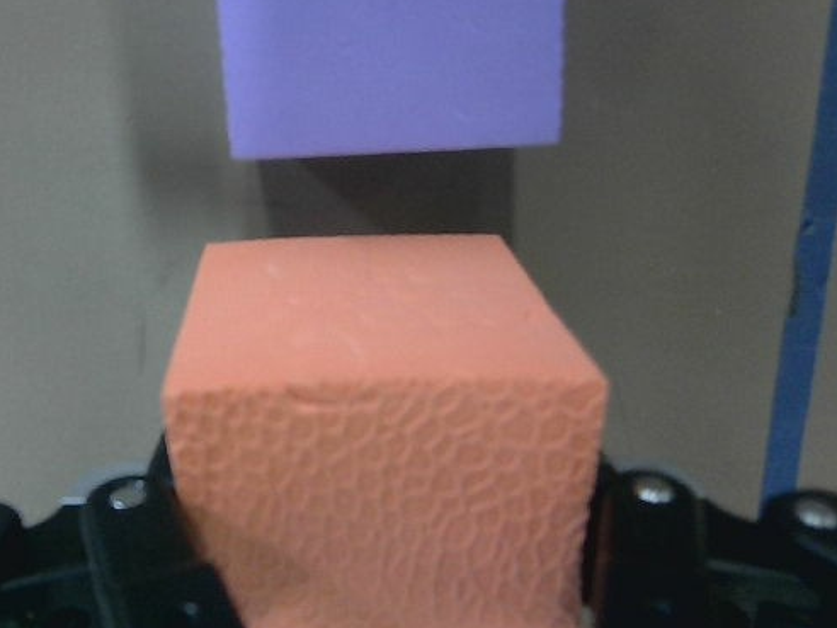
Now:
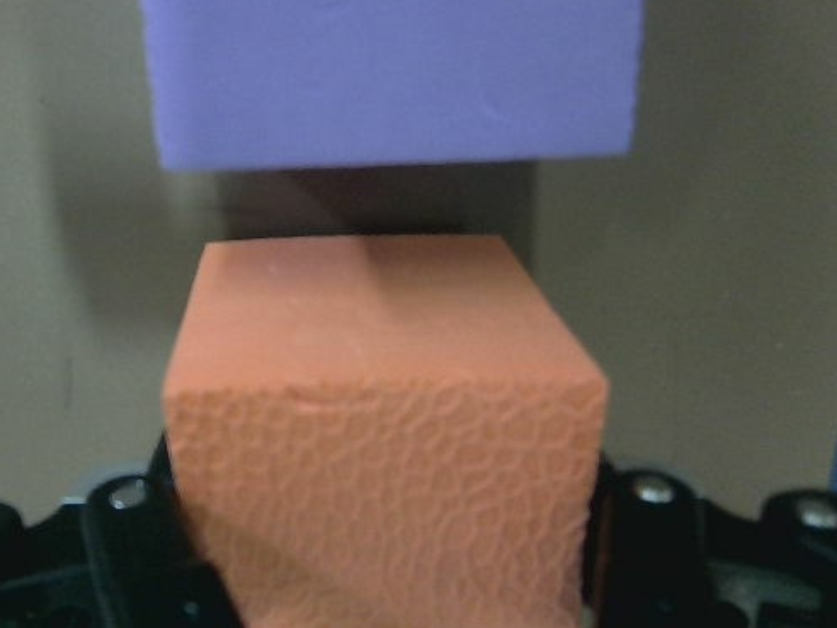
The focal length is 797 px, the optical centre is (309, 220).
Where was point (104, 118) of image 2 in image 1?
[175, 134]
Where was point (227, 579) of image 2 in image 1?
on the gripper
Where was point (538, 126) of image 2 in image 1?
[494, 125]
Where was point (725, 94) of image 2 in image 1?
[666, 110]
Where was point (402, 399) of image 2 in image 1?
moved
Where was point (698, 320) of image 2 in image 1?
[654, 295]
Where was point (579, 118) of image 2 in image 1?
[523, 118]
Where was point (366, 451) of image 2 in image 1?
moved
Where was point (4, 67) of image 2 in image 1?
[99, 95]
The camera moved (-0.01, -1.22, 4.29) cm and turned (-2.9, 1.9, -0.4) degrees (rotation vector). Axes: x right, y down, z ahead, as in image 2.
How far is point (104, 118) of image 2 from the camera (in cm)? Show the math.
Match in image 1: (175, 134)
Lens distortion: small
Without the rotation = (175, 134) rotated by (2.9, -1.9, 0.4) degrees = (147, 91)
Disparity in x = 147 - 104 = 43 px
Pixels from centre = 147 - 309 = -162 px
Depth = (focal length * move right - pixels from centre * move ahead) / disparity = (797 * (-0.01) - (-162) * 4.29) / 43 = (-7.97 - (-694.98)) / 43 = 687.01 / 43 = 16.0 cm
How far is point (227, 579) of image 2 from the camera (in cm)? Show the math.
Match in image 1: it moves with the camera, so can't triangulate
Depth: about 8.3 cm
